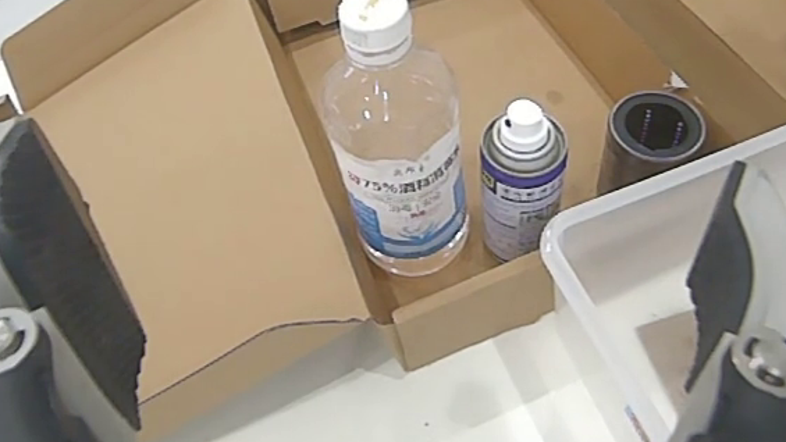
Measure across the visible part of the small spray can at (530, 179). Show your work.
Physical size ≈ 4.1 cm
Edge pixels: (481, 181), (563, 178)
Size in the image = √((563 − 481)² + (181 − 178)²) = 82 px
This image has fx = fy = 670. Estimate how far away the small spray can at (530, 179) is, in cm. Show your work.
Distance from the camera = focal length × physical size ÷ size in the image = 670 × 4.1 ÷ 82 = 33.5 cm
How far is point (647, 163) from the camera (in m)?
0.349
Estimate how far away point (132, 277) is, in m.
0.375
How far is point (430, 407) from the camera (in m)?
0.351
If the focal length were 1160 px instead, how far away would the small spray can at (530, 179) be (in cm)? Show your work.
Distance from the camera = focal length × physical size ÷ size in the image = 1160 × 4.1 ÷ 82 = 58.0 cm
